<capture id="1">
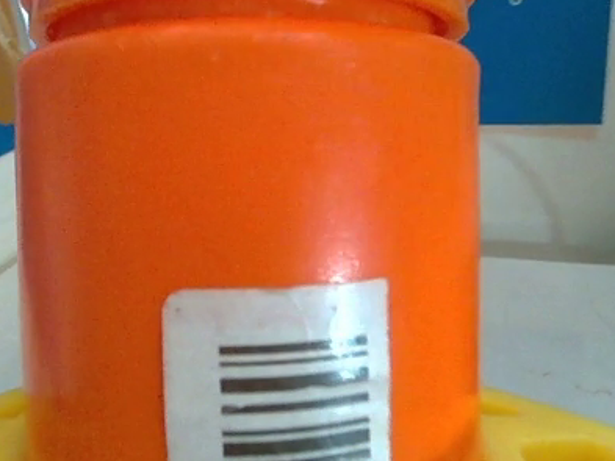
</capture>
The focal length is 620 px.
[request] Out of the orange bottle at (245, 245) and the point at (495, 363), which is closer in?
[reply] the orange bottle at (245, 245)
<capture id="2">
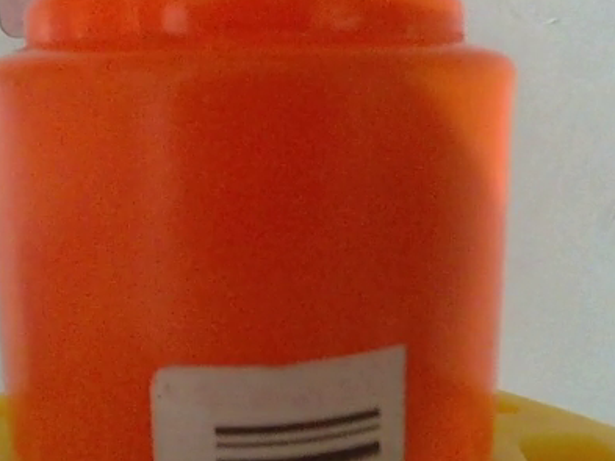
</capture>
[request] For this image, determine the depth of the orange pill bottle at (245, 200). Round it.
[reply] 5cm
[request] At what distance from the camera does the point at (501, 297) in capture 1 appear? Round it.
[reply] 59cm
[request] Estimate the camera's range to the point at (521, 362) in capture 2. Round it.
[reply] 16cm
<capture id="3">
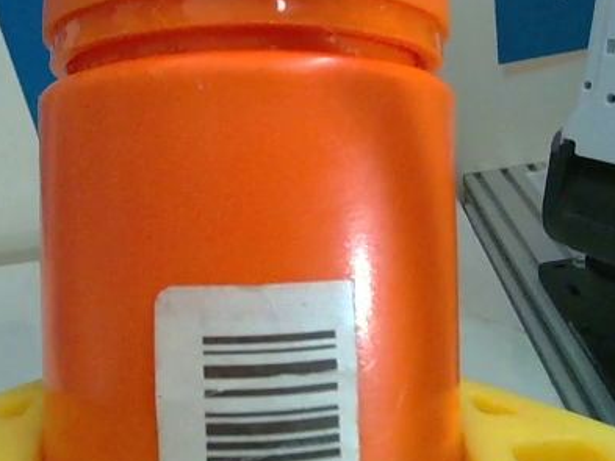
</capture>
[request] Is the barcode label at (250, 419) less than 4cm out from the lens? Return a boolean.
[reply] false
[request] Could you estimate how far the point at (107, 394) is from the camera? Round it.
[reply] 6cm
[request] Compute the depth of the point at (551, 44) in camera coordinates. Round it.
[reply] 67cm
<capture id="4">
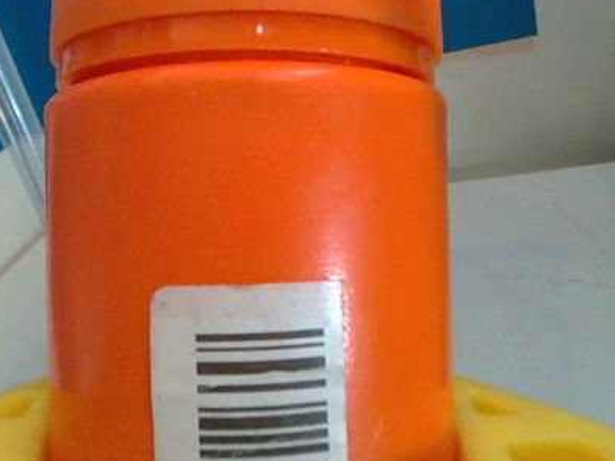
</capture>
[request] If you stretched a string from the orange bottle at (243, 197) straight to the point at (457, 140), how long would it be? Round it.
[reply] 68cm
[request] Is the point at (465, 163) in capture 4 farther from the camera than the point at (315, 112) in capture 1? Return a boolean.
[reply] true
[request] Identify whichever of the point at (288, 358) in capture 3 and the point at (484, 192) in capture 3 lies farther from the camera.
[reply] the point at (484, 192) in capture 3
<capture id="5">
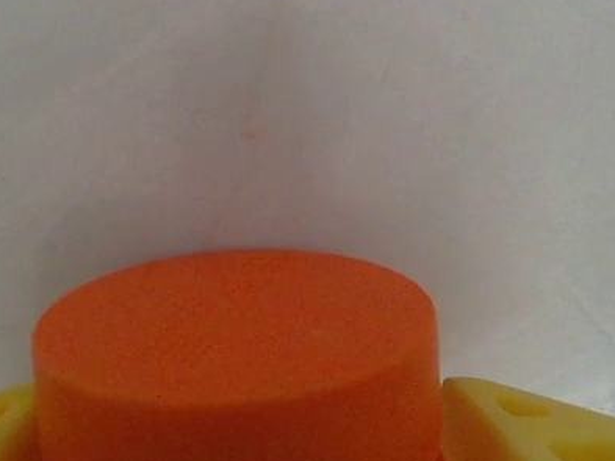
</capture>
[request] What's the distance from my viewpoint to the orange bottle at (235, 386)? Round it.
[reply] 7cm
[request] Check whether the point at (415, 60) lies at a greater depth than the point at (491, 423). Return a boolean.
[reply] true
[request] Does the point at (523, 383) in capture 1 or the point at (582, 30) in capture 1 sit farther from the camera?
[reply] the point at (582, 30) in capture 1
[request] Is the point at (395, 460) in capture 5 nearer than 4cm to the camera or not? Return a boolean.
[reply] false
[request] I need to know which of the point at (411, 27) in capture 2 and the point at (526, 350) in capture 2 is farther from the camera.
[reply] the point at (526, 350) in capture 2
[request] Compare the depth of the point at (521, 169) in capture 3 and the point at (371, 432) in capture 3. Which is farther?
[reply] the point at (521, 169) in capture 3
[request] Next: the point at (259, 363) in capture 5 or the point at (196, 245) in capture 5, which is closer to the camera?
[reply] the point at (259, 363) in capture 5
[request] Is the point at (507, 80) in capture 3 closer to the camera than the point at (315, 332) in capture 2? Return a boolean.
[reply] false
